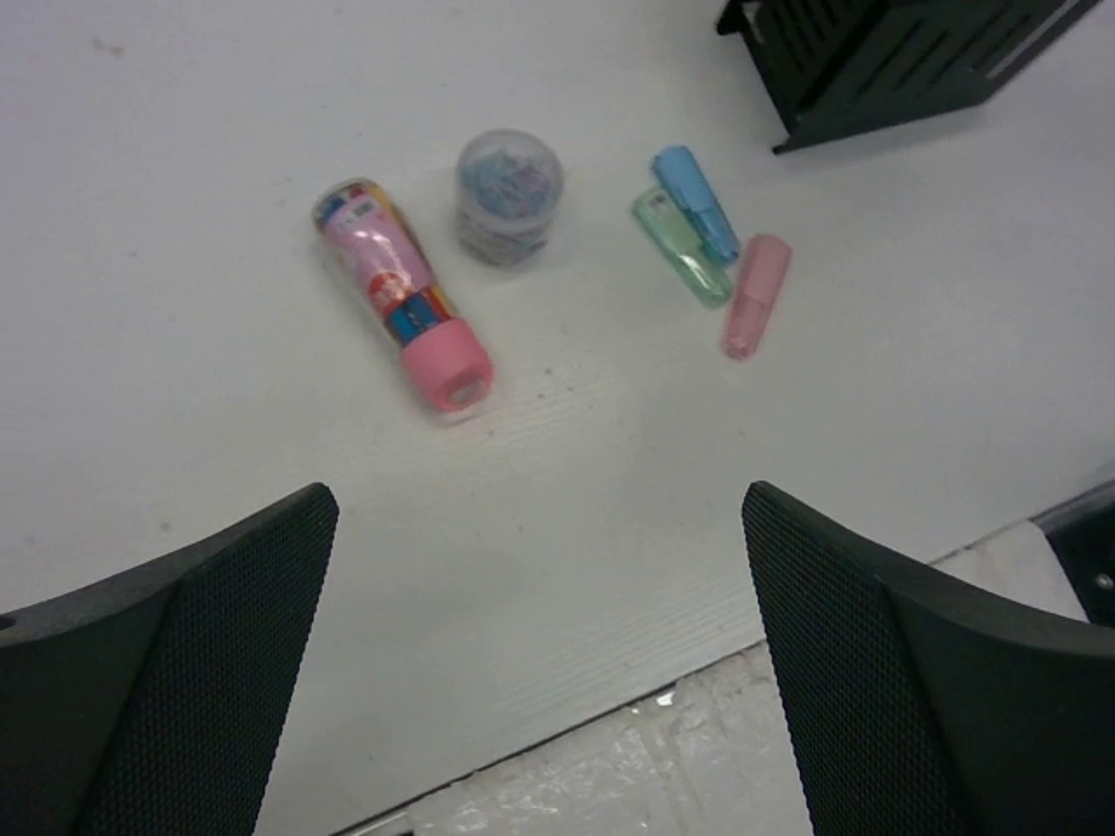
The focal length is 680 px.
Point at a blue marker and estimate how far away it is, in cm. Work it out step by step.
Location: (675, 166)
Endpoints: (664, 149), (736, 258)
Size in pixels = sqrt((736 - 664)^2 + (258 - 149)^2) = 131 px
True size ≈ 8.4 cm
Distance from the camera = focal length * true size / size in pixels = 680 * 8.4 / 131 = 43.6 cm
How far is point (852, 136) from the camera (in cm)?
48.1
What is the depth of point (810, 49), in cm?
41.7
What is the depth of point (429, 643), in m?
0.354
